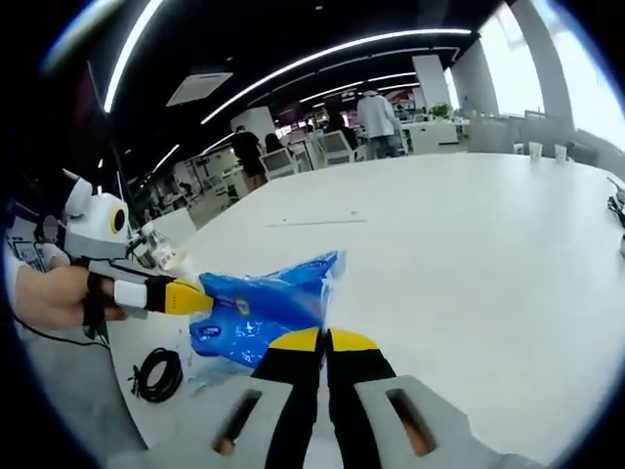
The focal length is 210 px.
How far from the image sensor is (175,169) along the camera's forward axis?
180.18 inches

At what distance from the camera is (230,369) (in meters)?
0.20

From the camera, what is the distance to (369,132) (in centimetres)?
242.5

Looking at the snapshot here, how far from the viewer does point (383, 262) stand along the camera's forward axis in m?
0.30

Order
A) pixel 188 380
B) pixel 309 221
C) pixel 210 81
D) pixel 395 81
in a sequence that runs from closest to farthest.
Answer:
pixel 188 380 < pixel 309 221 < pixel 210 81 < pixel 395 81

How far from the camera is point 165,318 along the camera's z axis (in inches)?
12.57

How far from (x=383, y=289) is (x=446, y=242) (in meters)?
0.14

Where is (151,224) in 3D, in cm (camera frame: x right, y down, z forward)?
(-38.2, -2.9, 34.4)

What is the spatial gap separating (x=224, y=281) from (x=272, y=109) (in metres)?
6.38

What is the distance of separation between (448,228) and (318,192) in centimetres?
46.6

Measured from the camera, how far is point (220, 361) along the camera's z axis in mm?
211

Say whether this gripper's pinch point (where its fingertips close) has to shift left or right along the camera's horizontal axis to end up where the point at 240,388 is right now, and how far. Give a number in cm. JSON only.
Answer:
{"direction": "left", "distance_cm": 3.7}

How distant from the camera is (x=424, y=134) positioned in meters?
2.40

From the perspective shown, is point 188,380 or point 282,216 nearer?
point 188,380

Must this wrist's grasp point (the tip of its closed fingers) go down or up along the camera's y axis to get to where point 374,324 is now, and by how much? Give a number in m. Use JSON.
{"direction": "down", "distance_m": 0.045}

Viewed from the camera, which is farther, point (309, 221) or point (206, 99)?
point (206, 99)

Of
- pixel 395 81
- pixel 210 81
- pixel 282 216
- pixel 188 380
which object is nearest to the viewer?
pixel 188 380

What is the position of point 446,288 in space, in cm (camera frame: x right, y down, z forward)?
(15.7, 6.5, 21.9)

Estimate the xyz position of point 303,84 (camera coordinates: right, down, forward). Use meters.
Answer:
(-0.522, -4.278, 4.578)

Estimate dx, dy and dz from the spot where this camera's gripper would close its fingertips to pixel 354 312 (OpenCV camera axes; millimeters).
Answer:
(28, 37, 112)

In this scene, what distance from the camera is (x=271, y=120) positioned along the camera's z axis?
17.021 ft

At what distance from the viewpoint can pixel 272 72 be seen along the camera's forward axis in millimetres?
3167

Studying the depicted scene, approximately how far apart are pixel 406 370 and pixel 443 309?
0.09 meters

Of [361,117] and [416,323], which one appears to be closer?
[416,323]

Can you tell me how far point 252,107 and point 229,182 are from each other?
2527mm

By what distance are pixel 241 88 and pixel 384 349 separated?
16.936ft

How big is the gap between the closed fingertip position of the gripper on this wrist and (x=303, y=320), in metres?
0.02
